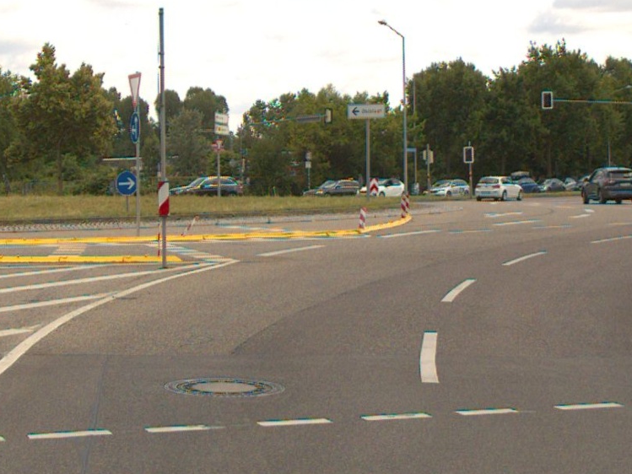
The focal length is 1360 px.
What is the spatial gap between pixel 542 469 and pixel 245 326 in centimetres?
626

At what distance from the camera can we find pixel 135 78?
89.8ft

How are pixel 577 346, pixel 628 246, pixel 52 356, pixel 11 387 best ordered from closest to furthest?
pixel 11 387 → pixel 52 356 → pixel 577 346 → pixel 628 246

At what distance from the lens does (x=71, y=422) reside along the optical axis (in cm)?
815

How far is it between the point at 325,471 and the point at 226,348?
4627 mm

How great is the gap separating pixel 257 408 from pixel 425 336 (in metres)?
4.18

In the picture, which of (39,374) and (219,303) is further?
(219,303)

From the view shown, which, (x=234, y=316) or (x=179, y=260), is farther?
(x=179, y=260)

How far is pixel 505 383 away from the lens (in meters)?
10.1

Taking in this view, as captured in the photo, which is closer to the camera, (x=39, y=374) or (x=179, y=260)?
(x=39, y=374)

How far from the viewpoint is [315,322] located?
1359 cm

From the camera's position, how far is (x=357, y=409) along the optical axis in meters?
8.95

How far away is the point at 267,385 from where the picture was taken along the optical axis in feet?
31.8

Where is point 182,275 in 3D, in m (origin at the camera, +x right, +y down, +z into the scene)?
(-1.86, 0.50, 18.92)

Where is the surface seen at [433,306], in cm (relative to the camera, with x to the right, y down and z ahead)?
(131, 74, 1540)

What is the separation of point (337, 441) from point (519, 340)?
17.0ft

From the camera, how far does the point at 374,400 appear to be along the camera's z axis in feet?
30.4

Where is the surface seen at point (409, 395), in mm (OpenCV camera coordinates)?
(632, 1020, 9357)

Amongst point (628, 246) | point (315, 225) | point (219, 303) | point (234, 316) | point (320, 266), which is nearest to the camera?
point (234, 316)

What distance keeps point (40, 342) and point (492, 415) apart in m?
4.71

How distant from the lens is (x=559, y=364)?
10977 millimetres

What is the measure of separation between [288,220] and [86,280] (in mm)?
16352

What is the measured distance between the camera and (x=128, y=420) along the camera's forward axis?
8.28 metres
